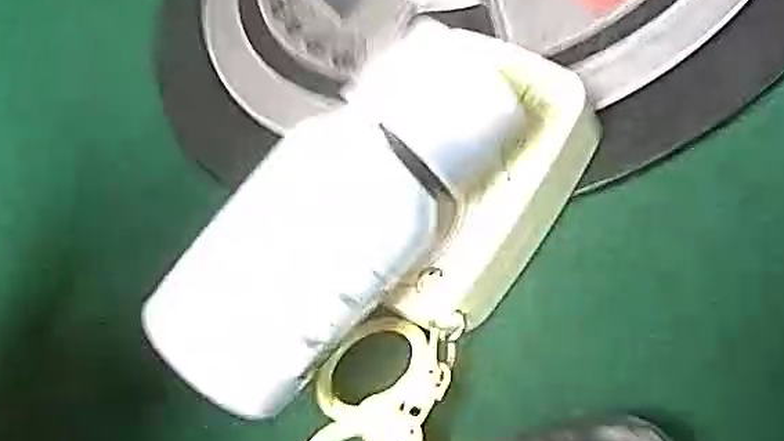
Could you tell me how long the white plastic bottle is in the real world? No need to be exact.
Around 0.09 m.
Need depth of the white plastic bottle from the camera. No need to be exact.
Around 0.16 m.
